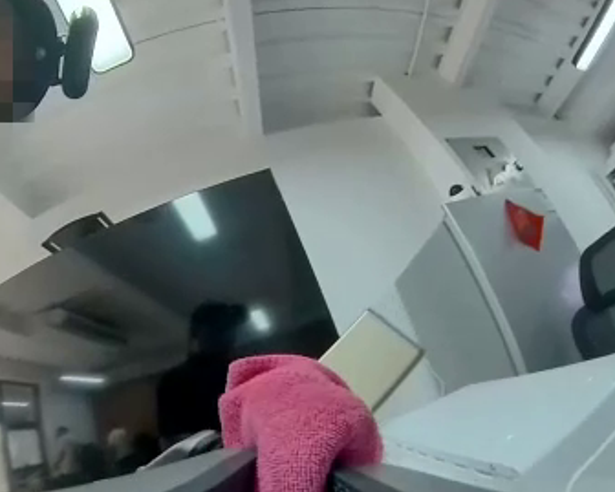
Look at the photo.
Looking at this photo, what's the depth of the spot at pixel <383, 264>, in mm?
1348 mm

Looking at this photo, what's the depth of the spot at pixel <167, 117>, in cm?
168.6 cm

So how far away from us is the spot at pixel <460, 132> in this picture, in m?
1.602 m

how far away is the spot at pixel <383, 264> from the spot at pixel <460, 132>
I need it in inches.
39.7 in

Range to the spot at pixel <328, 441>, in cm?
7.9 cm

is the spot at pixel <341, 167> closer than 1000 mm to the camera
no

